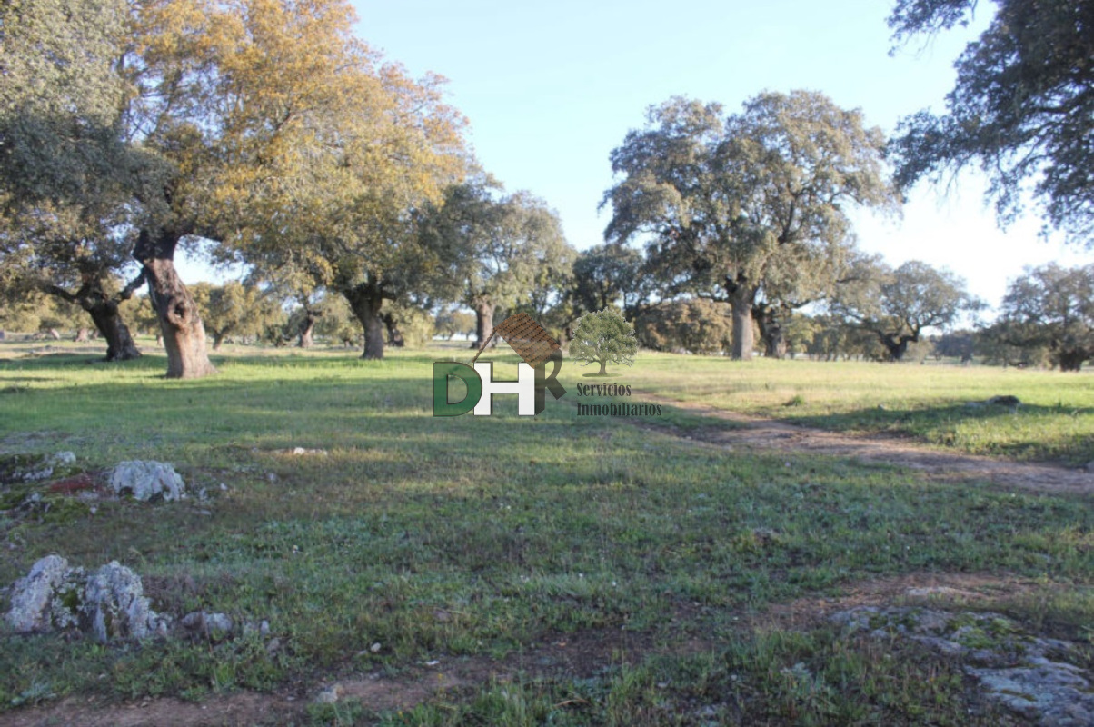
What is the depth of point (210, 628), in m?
3.80
